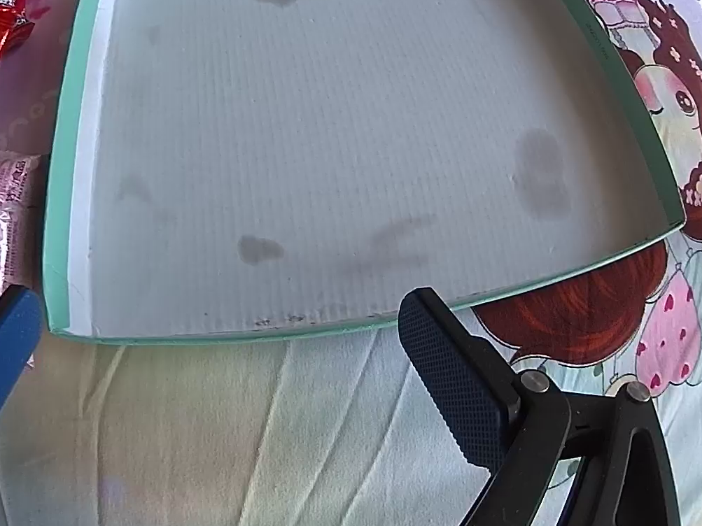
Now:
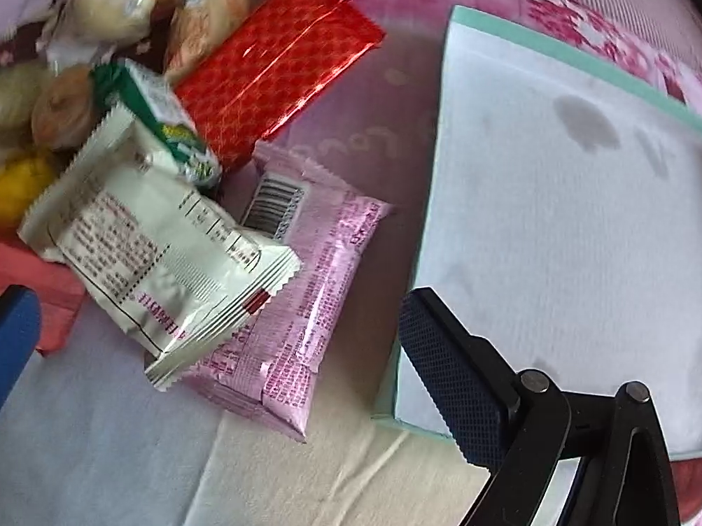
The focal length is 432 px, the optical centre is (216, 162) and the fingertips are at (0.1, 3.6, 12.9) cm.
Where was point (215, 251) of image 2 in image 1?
out of view
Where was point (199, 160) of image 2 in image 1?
out of view
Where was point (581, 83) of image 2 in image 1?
out of view
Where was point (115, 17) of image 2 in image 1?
out of view
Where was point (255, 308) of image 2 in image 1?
out of view
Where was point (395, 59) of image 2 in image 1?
[66, 20]
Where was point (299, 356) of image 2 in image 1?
out of view
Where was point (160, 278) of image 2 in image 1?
out of view
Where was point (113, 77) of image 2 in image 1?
out of view
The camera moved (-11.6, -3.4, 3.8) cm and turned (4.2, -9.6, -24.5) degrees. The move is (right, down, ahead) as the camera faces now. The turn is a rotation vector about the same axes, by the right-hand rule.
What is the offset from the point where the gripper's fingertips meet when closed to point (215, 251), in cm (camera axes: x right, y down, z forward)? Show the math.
Match in image 1: out of view, so can't triangulate
Depth ≈ 13.4 cm
Right of the camera = (x − centre x) × depth ÷ focal length = (215 − 216) × 13.4 ÷ 432 = 0.0 cm
Down from the camera = (y − centre y) × depth ÷ focal length = (251 − 162) × 13.4 ÷ 432 = 2.8 cm
From the fingertips = (right, down, depth) − fingertips = (0.0, 2.8, 13.4) − (0.1, 3.6, 12.9) = (-0.1, -0.8, 0.5) cm
Between the fingers? maybe
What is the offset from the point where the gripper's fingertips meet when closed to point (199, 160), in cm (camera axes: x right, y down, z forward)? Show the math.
Match in image 1: out of view, so can't triangulate
Depth ≈ 17.6 cm
Right of the camera = (x − centre x) × depth ÷ focal length = (199 − 216) × 17.6 ÷ 432 = -0.7 cm
Down from the camera = (y − centre y) × depth ÷ focal length = (160 − 162) × 17.6 ÷ 432 = -0.1 cm
From the fingertips = (right, down, depth) − fingertips = (-0.7, -0.1, 17.6) − (0.1, 3.6, 12.9) = (-0.8, -3.7, 4.7) cm
Between the fingers? no
